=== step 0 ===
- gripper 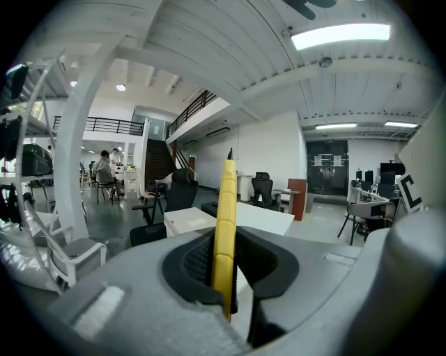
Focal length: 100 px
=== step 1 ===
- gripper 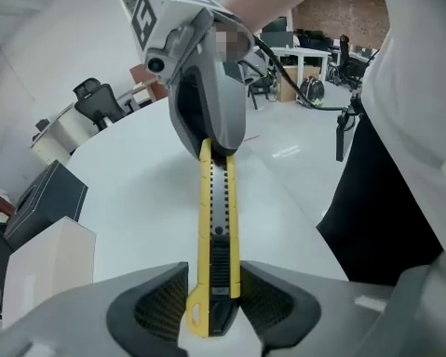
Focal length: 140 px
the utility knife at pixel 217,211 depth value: 0.10 meters
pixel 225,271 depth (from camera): 0.09 meters
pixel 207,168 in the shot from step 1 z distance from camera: 0.12 meters
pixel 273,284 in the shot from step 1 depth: 0.07 meters
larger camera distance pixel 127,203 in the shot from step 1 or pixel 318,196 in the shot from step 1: pixel 318,196 in the shot from step 1
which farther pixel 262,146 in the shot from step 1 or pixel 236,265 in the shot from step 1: pixel 262,146 in the shot from step 1
